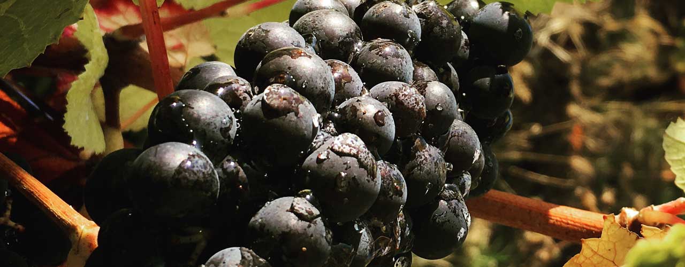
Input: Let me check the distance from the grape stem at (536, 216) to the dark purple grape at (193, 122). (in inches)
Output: The distance is about 3.4 inches.
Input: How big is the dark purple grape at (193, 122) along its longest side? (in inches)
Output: 0.5 inches, roughly.
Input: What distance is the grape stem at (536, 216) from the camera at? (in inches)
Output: Roughly 8.0 inches from the viewpoint.
